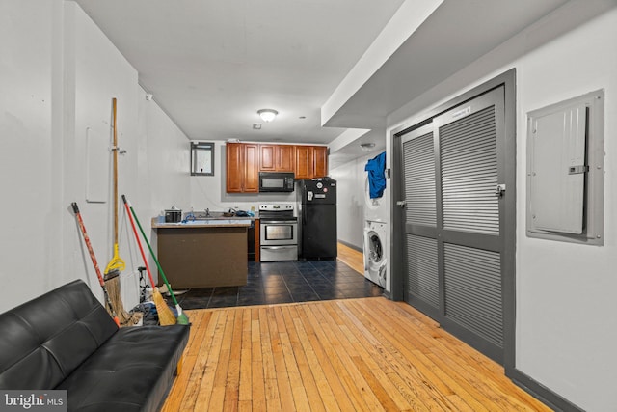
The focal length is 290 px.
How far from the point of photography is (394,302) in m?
3.46

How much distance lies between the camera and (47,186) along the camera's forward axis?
1878mm

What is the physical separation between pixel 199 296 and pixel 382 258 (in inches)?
95.5

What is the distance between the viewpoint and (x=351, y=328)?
2746mm

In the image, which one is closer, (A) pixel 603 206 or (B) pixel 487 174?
(A) pixel 603 206

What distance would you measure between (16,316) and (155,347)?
0.60 m

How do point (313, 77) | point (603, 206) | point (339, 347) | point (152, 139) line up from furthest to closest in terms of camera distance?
point (152, 139)
point (313, 77)
point (339, 347)
point (603, 206)

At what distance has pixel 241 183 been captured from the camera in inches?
246

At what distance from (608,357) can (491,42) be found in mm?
1980

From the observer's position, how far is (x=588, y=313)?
4.92 ft

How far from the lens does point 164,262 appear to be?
156 inches

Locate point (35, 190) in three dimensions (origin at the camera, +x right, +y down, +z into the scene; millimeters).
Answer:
(-1642, -93, 1763)

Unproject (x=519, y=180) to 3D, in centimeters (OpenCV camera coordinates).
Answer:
(138, -16, 192)

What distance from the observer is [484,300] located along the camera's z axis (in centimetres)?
228

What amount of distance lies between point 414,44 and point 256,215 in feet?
16.2

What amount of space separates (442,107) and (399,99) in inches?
23.2

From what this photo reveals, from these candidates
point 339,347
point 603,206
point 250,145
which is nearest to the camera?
point 603,206

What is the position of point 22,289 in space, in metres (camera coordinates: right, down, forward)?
(-1.62, 0.47, 1.66)

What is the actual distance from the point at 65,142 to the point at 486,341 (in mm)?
3390

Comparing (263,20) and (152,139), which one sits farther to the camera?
(152,139)

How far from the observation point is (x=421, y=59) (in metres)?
2.28

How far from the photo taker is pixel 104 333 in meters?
1.70

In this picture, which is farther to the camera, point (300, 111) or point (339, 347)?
point (300, 111)
